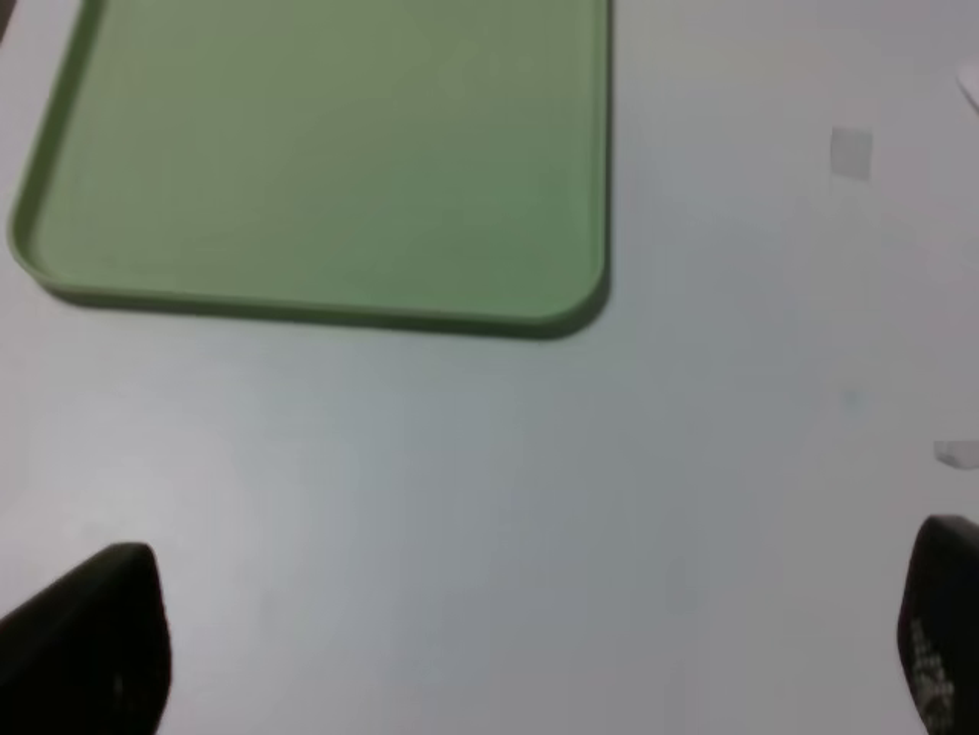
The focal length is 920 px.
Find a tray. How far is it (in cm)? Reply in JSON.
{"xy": [364, 161], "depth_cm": 42.2}
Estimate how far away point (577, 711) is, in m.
0.333
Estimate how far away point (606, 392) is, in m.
0.382
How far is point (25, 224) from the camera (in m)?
0.403
